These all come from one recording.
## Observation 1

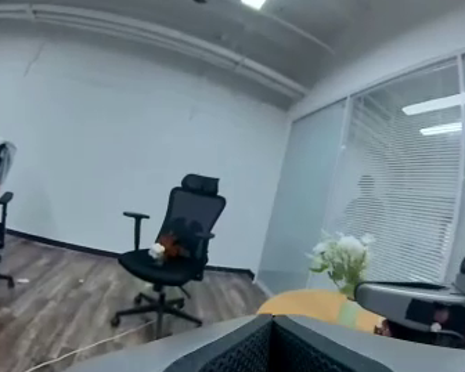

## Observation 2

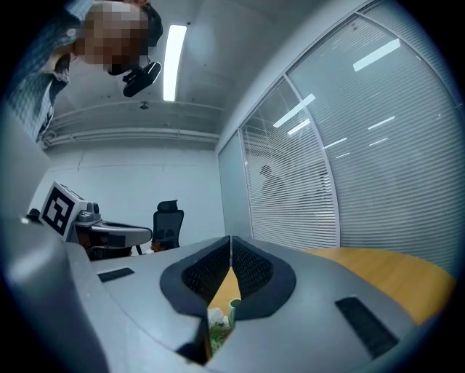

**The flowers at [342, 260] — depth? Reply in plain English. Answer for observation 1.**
From the lens, the flowers at [342, 260] is about 0.50 m away.

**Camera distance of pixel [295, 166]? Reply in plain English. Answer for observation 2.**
Seen from the camera, pixel [295, 166] lies at a depth of 0.91 m.

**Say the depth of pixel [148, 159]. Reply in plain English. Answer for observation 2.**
Looking through the camera, pixel [148, 159] is about 2.18 m away.

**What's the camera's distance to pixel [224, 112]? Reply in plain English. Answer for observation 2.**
The estimated depth of pixel [224, 112] from the camera is 2.31 m.

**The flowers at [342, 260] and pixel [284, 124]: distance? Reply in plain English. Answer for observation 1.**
The actual distance between the flowers at [342, 260] and pixel [284, 124] is close to 2.79 m.

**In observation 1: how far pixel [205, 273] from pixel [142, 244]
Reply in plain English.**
A string stretched from pixel [205, 273] to pixel [142, 244] would measure 0.89 m.

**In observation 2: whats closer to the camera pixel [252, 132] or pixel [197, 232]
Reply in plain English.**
Out of pixel [252, 132] and pixel [197, 232], closest to the camera is pixel [252, 132].

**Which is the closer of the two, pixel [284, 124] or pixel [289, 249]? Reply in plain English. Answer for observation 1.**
Of the two, pixel [284, 124] and pixel [289, 249], the one nearest the camera is pixel [289, 249].

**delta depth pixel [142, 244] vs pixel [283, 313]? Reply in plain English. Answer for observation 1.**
The camera's distance to pixel [142, 244] is greater than its distance to pixel [283, 313] by 1.97 m.

